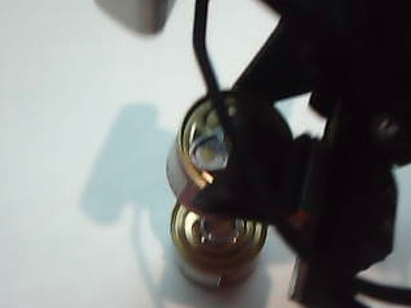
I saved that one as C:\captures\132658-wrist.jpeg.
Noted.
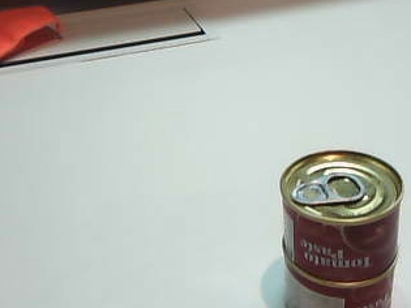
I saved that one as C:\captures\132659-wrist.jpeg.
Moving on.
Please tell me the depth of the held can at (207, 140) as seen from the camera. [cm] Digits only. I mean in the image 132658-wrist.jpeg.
26.0
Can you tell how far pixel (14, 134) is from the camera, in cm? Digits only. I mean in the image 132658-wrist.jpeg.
39.4
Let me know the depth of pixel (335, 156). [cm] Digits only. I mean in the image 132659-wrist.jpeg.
27.9
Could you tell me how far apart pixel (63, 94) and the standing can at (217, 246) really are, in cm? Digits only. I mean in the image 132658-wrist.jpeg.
17.2
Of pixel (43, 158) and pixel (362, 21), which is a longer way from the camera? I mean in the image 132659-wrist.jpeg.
pixel (362, 21)
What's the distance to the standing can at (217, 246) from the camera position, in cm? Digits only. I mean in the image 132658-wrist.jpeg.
30.2
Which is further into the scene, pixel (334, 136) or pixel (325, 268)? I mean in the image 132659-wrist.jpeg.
pixel (334, 136)
